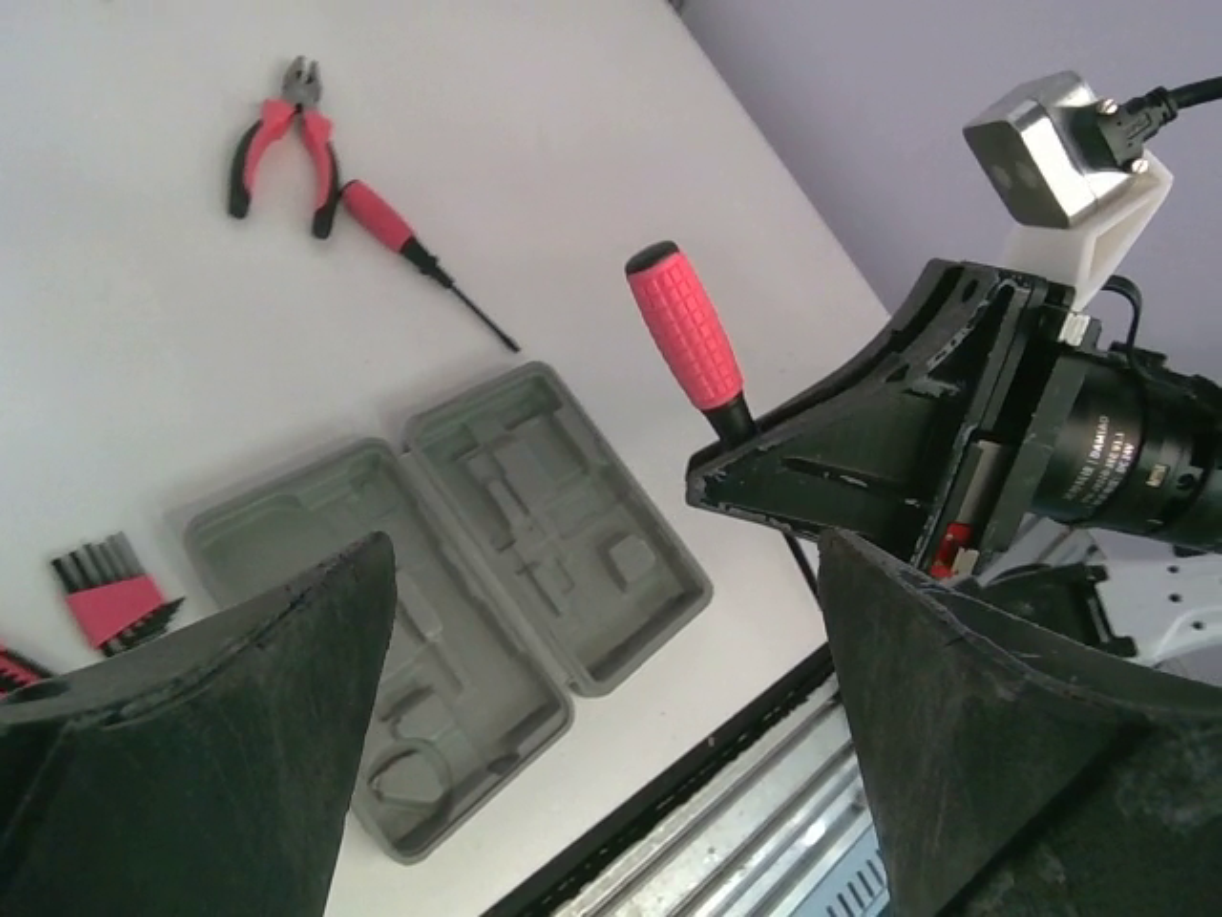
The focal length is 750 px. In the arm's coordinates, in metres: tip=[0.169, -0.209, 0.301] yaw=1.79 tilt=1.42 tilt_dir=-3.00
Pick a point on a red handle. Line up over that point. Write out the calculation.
Red handle: at (676, 306)
Where the gripper would land: (351, 755)
Error right in the picture ≈ 0.037 m
Error up in the picture ≈ 0.099 m
Picture right, in the arm's axes = (cos(yaw), sin(yaw)) = (cos(1.79), sin(1.79)) = (-0.217, 0.976)
Picture up, in the arm's axes = (-sin(yaw), cos(yaw)) = (-0.976, -0.217)
Move = error right × picture right + error up × picture up = 0.037 × (-0.217, 0.976) + 0.099 × (-0.976, -0.217) = (-0.105, 0.015) m
New position = tip + move = (0.169, -0.209) + (-0.105, 0.015) = (0.064, -0.194) m
Distance to move = √((-0.105)² + 0.015²) = 0.106 m
Already lined up (within 0.02 m)? 0.106 ≥ 0.02, so no
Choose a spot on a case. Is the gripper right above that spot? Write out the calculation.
Case: at (545, 577)
Where the gripper would land: (351, 755)
Error right in the picture ≈ 0.094 m
Error up in the picture ≈ 0.106 m
Picture right, in the arm's axes = (cos(yaw), sin(yaw)) = (cos(1.79), sin(1.79)) = (-0.217, 0.976)
Picture up, in the arm's axes = (-sin(yaw), cos(yaw)) = (-0.976, -0.217)
Move = error right × picture right + error up × picture up = 0.094 × (-0.217, 0.976) + 0.106 × (-0.976, -0.217) = (-0.124, 0.069) m
New position = tip + move = (0.169, -0.209) + (-0.124, 0.069) = (0.045, -0.140) m
Distance to move = √((-0.124)² + 0.069²) = 0.142 m
Lined up (within 0.02 m)? 0.142 ≥ 0.02, so no
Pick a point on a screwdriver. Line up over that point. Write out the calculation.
Screwdriver: at (371, 211)
Where the gripper would land: (351, 755)
Error right in the picture ≈ -0.049 m (as if seen from straight overhead; perspective puts the point's pixel right of the landing spot)
Error up in the picture ≈ 0.348 m
Picture right, in the arm's axes = (cos(yaw), sin(yaw)) = (cos(1.79), sin(1.79)) = (-0.217, 0.976)
Picture up, in the arm's axes = (-sin(yaw), cos(yaw)) = (-0.976, -0.217)
Move = error right × picture right + error up × picture up = -0.049 × (-0.217, 0.976) + 0.348 × (-0.976, -0.217) = (-0.329, -0.123) m
New position = tip + move = (0.169, -0.209) + (-0.329, -0.123) = (-0.160, -0.332) m
Distance to move = √((-0.329)² + (-0.123)²) = 0.351 m
Already lined up (within 0.02 m)? 0.351 ≥ 0.02, so no
